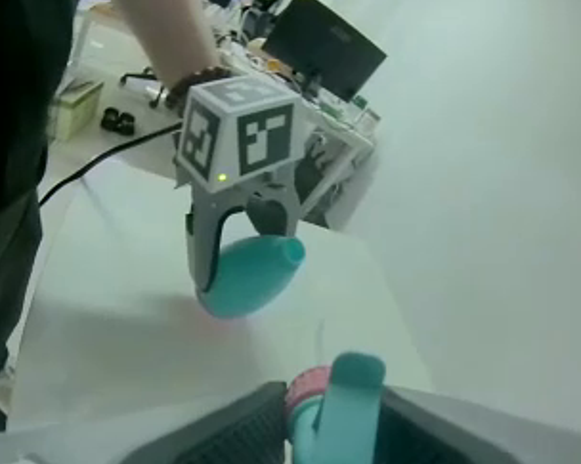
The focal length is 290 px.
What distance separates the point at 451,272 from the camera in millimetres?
1145

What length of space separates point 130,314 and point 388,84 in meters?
2.049

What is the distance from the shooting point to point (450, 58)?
138.6cm

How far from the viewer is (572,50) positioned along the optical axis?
0.791m

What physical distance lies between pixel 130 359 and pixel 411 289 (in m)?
1.290

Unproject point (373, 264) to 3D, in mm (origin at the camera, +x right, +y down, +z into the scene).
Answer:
(193, 76, 652)

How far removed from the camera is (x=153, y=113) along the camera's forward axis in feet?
6.064

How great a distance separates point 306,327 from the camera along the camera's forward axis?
429 millimetres

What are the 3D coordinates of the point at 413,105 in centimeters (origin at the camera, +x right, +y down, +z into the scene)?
(72.5, -76.9, 156.0)

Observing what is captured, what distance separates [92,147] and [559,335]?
2.262 meters

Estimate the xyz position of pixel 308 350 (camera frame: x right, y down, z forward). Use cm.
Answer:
(2.4, 17.2, 40.0)

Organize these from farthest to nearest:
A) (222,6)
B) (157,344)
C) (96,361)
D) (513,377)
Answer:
1. (222,6)
2. (513,377)
3. (157,344)
4. (96,361)

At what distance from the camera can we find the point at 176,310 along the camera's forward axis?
0.337 metres

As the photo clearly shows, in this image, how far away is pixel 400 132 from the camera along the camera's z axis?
1608 mm

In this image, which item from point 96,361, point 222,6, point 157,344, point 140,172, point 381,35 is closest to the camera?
point 96,361

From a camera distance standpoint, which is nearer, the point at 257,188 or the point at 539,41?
the point at 257,188

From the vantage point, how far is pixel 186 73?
0.237m

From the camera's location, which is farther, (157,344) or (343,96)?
(343,96)

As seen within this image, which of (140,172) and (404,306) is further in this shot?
(404,306)

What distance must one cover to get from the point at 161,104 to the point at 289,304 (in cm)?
204.7

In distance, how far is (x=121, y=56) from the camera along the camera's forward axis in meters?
2.039

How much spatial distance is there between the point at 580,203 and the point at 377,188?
107.5 centimetres

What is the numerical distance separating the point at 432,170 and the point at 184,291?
1373mm
